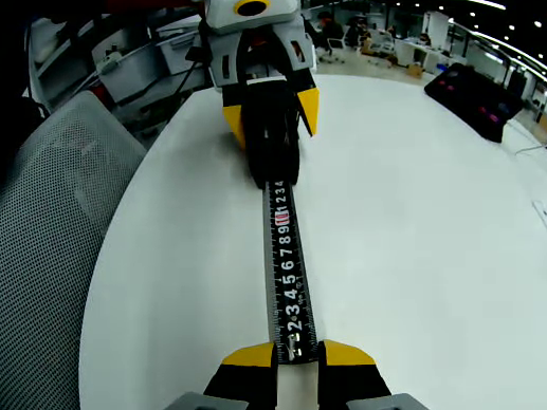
(1) Compared with the blade at (286, 281), is the case at (271, 138) closer to the camera? Yes or no?
Solution: No
(2) Compare pixel (208, 220) with pixel (324, 160): which one is closer to the camera?
Solution: pixel (208, 220)
(3) In terms of depth, which comes first from the camera: pixel (290, 39) or pixel (157, 126)?
Solution: pixel (290, 39)
(4) Pixel (331, 56) is further than pixel (305, 86) by how much? In millimetres, please. Number only.
Solution: 3165
(5) Judge whether pixel (166, 88) lies more than 500 millimeters away from the camera. Yes or no?
Solution: Yes
(6) Give the 3D distance separating the case at (271, 138) and the blade at (286, 281). In millimetres, please. Number only.
Solution: 126
(7) How far would I have to move to get from pixel (208, 220) to pixel (324, 160) in a straight line? In millimetres, please. Number only.
Solution: 134
